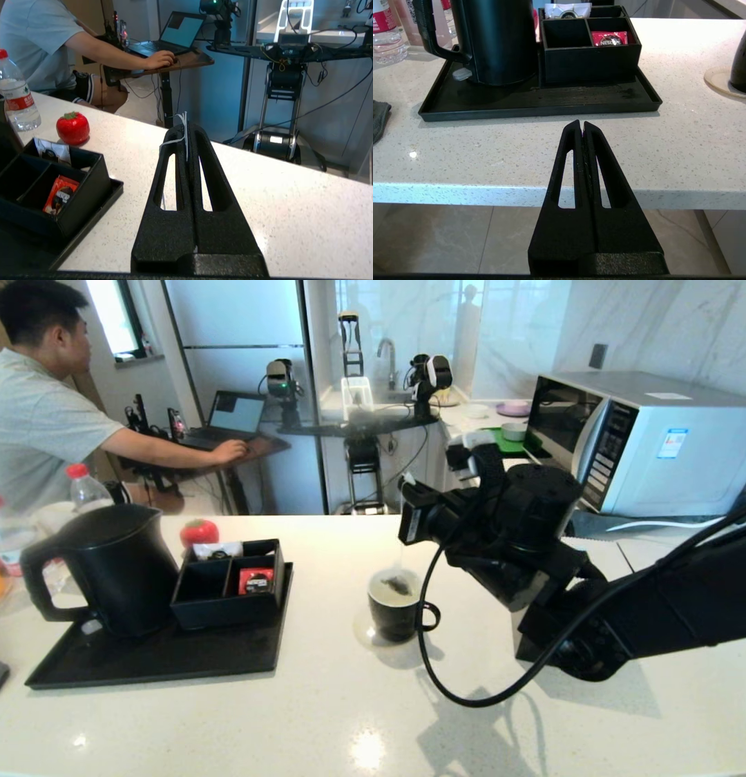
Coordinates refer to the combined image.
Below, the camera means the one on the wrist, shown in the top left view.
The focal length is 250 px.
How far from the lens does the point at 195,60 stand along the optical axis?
1256mm

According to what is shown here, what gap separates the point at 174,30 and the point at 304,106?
88.1 centimetres

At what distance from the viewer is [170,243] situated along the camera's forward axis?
0.072 m

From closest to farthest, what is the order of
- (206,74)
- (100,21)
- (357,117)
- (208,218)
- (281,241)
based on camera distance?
1. (208,218)
2. (281,241)
3. (357,117)
4. (206,74)
5. (100,21)

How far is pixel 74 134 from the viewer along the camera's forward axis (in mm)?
570

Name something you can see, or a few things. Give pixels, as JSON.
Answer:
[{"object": "thin white string", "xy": [184, 138]}]

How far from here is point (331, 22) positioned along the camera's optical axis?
5.230 feet

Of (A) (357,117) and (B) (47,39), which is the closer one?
(B) (47,39)

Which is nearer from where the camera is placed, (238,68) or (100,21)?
(238,68)

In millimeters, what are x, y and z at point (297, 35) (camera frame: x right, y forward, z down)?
(462, 1087, -435)

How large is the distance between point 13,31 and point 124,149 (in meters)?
0.919

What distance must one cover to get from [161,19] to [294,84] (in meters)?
1.063

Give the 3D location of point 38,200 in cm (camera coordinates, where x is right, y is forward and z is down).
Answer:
(-24.2, 38.7, 9.8)

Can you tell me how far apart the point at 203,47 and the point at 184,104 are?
1.725 feet

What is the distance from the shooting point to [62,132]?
568 millimetres

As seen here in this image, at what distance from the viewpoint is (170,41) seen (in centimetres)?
150.2

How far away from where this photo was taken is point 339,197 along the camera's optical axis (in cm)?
43.0

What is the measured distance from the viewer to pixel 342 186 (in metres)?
0.450
